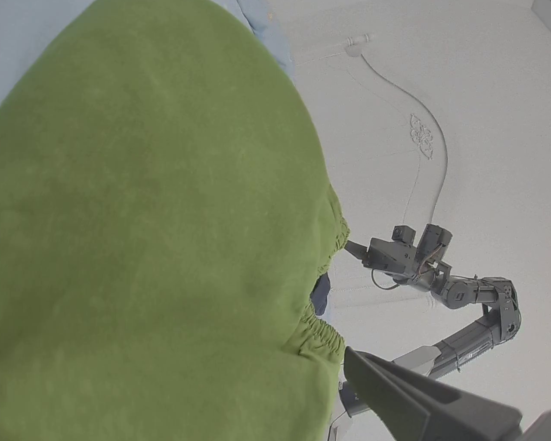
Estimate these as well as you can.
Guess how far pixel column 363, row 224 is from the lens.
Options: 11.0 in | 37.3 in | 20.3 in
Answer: 37.3 in
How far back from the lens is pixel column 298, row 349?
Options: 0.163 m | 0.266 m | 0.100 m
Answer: 0.163 m
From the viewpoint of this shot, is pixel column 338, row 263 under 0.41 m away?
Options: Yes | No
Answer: No
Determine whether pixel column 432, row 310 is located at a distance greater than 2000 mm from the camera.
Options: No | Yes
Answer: No
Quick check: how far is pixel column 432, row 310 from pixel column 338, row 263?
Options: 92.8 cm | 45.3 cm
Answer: 45.3 cm
